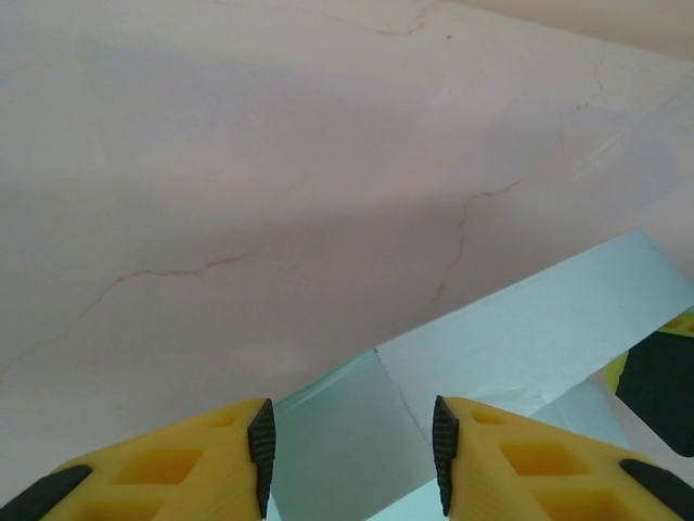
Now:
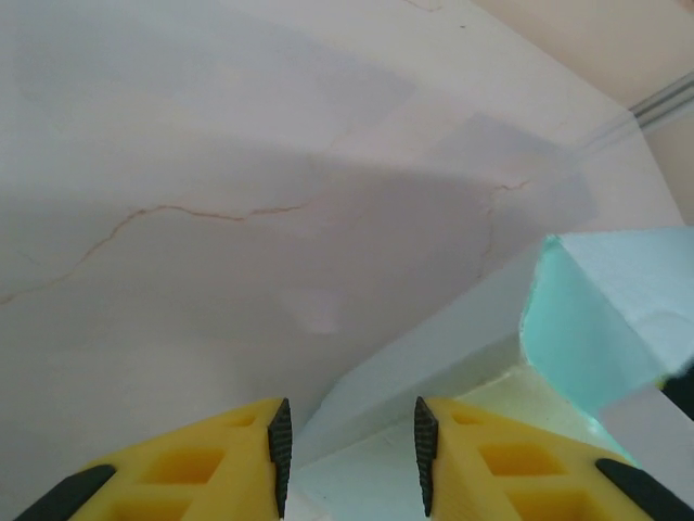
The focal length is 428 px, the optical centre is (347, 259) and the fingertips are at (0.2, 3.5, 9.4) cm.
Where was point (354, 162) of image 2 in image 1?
[308, 205]
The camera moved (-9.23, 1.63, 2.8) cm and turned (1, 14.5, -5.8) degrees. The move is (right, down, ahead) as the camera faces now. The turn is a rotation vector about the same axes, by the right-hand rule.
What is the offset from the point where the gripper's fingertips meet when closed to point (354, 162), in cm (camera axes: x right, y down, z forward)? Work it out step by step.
In image 1: (308, 205)
Lens distortion: small
Corrected for the turn = (308, 205) rotated by (-1, -14.5, 5.8) degrees = (200, 200)
Disparity in x = 200 - 354 = -154 px
Pixels from centre = 200 - 347 = -147 px
Depth = (focal length · move right - pixels from centre · move ahead) / disparity = (428 · (-9.23) - (-147) · 2.8) / (-154) = (-3950.44 - (-411.6)) / (-154) = -3538.84 / (-154) = 23.0 cm
Right of the camera = (x - centre x) · depth / focal length = (354 - 347) · 23.0 / 428 = 0.4 cm
Down from the camera = (y - centre y) · depth / focal length = (162 - 259) · 23.0 / 428 = -5.2 cm
From the fingertips = (right, down, depth) - fingertips = (0.4, -5.2, 23.0) - (0.2, 3.5, 9.4) = (0.2, -8.7, 13.6) cm
Between the fingers? no
